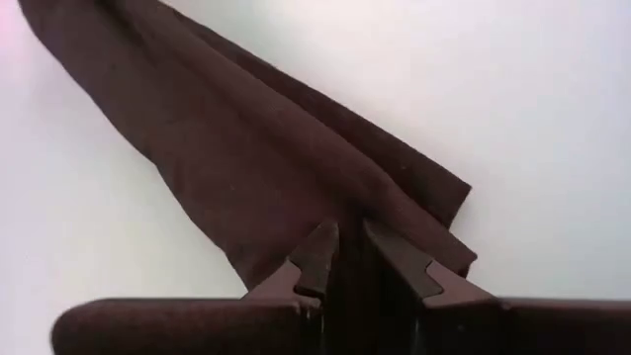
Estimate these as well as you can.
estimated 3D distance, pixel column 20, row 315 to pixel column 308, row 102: 179 millimeters.
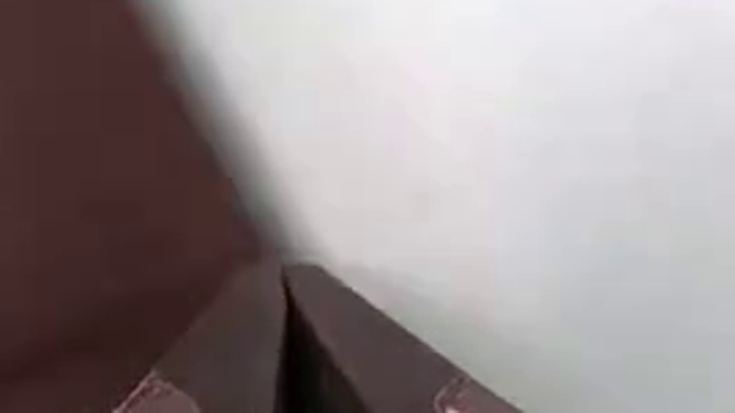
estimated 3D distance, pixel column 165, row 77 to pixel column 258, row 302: 50 millimeters.
